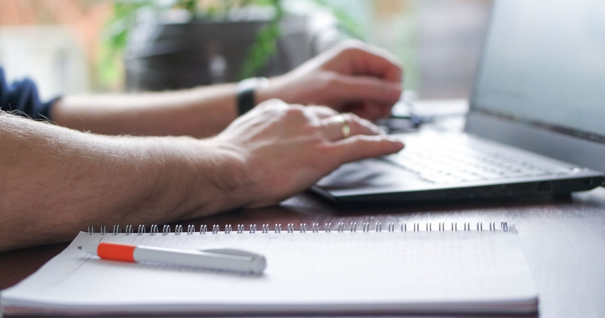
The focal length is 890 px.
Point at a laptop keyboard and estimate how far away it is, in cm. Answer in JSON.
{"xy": [470, 160], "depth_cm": 66.8}
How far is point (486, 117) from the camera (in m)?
0.796
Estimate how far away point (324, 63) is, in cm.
83.9
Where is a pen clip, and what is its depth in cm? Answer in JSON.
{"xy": [230, 252], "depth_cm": 46.1}
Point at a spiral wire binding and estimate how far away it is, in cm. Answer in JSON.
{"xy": [302, 227], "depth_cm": 52.0}
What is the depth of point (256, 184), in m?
0.604
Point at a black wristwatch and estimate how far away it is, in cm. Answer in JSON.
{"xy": [248, 93], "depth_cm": 83.9}
